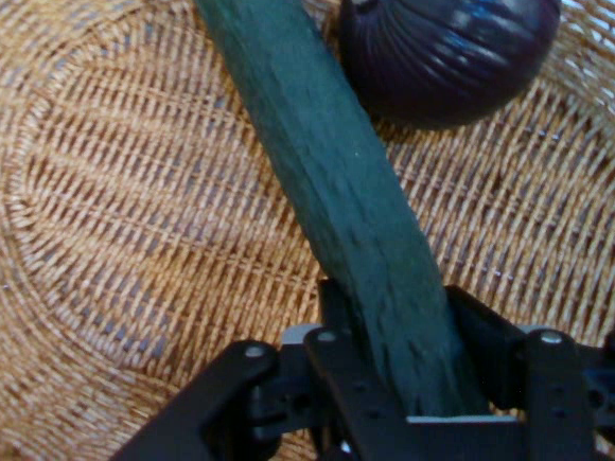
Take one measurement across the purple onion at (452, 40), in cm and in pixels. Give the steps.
True span ≈ 7.2 cm
Endpoints: (339, 40), (551, 40)
Apparent span = 551 − 339 = 212 px
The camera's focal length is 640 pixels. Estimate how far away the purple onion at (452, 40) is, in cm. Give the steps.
Depth = focal length × true span ÷ apparent span = 640 × 7.2 ÷ 212 = 21.7 cm
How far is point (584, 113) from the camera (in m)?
0.266
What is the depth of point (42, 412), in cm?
22.4
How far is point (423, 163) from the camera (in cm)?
26.5
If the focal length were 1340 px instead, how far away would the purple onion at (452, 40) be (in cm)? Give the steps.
Depth = focal length × true span ÷ apparent span = 1340 × 7.2 ÷ 212 = 45.5 cm
